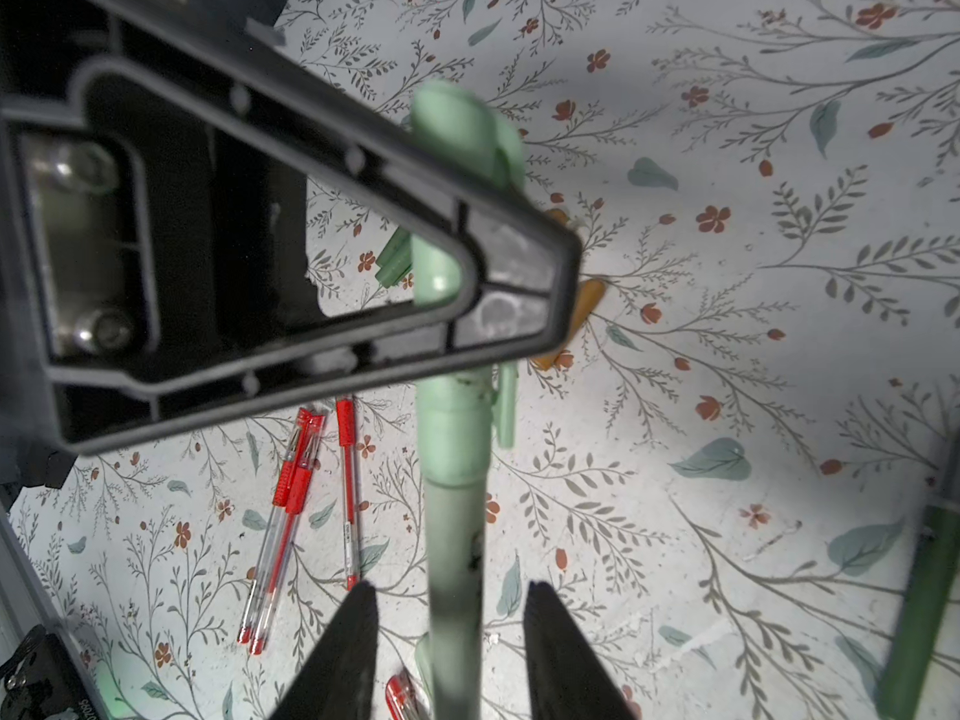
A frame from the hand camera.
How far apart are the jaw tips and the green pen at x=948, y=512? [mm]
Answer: approx 207 millimeters
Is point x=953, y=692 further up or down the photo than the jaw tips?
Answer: down
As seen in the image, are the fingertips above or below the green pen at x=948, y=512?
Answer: below
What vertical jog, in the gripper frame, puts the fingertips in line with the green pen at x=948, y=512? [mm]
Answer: down 38 millimeters
